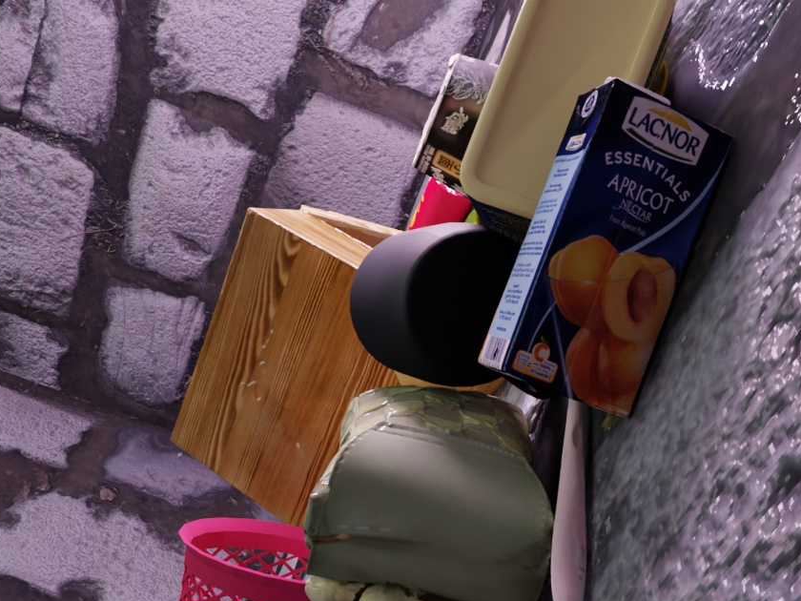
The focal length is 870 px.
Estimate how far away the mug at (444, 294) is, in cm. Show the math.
Endpoints: (350, 290), (504, 290)
Actual size: about 8.3 cm
Size in pixels = 504 - 350 = 154 px
Depth = focal length * actual size / size in pixels = 870 * 8.3 / 154 = 46.9 cm
